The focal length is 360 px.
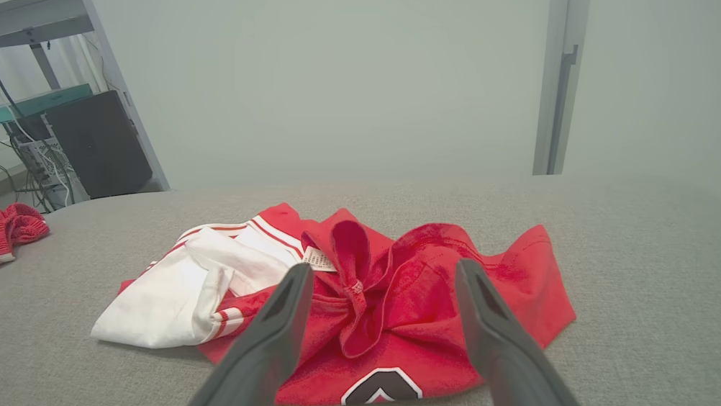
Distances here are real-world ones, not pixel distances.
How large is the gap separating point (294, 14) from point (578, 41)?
0.56m

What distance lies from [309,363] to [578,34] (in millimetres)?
762

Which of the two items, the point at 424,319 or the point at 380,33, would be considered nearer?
the point at 424,319

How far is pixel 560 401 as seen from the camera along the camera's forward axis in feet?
0.20

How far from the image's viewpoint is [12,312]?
0.35 m

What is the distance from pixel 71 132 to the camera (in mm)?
1523

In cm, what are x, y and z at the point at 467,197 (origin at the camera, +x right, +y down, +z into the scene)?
(13.5, -0.6, 44.5)

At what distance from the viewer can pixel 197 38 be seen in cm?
83.7

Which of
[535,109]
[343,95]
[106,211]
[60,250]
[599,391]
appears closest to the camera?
[599,391]

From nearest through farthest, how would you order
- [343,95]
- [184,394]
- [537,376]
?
[537,376], [184,394], [343,95]

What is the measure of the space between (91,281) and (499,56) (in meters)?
0.76

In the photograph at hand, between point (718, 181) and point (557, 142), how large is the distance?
1.193ft

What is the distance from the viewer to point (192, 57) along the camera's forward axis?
85.9 cm

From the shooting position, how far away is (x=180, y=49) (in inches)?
33.71

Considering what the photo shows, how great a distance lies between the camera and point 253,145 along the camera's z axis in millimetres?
926

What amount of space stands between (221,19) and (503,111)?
2.067 ft

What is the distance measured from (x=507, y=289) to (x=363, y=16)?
2.220 ft

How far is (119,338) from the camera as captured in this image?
11.15 inches

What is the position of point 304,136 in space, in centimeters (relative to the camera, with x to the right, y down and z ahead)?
(-13.6, -15.7, 88.5)

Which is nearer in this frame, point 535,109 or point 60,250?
point 60,250

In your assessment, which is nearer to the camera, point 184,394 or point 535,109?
point 184,394

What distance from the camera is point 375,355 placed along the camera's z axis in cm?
22.8

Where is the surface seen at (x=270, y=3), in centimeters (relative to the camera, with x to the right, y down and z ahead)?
(-18.1, -40.4, 77.2)
